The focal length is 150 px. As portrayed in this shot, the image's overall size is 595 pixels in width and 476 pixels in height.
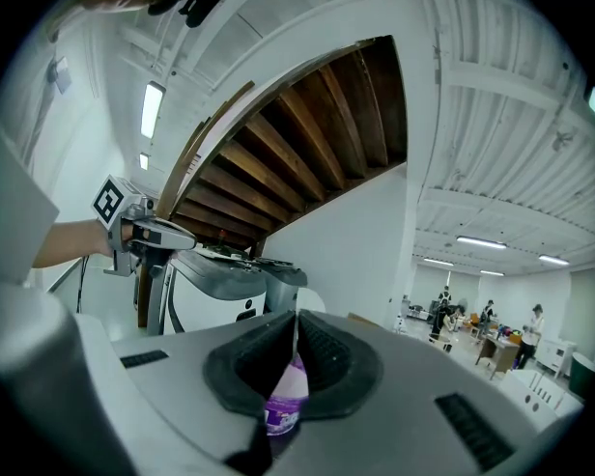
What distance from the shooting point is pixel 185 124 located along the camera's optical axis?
4.861 feet

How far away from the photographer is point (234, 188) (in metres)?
1.258

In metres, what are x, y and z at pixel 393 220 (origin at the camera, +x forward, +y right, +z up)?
(1.343, 0.991, 0.180)

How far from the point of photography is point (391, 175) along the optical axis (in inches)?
55.59

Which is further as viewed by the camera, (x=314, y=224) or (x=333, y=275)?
(x=314, y=224)

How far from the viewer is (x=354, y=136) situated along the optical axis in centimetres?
103.8

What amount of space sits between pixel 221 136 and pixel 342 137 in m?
0.924

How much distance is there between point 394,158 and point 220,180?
1809mm

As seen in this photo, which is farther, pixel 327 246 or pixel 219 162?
pixel 327 246

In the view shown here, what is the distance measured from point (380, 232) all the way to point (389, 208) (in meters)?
0.287

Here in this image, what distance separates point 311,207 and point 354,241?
677mm

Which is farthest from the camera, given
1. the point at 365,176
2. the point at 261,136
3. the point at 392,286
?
the point at 365,176

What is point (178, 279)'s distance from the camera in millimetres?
560

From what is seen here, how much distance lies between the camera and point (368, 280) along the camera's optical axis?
1.345 meters

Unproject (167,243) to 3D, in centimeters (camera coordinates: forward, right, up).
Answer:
(19.1, -21.1, -0.9)

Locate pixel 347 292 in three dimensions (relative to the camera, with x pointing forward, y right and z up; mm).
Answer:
(1417, 515, -561)

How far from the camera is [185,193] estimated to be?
107.5 centimetres

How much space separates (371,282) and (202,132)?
214.1cm

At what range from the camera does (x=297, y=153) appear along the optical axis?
1.183 metres

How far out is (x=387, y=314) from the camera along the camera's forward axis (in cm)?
125.5

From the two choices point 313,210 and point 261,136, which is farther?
point 313,210

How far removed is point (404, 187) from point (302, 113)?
1.277m

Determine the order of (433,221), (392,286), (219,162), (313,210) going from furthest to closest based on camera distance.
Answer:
(433,221)
(313,210)
(392,286)
(219,162)
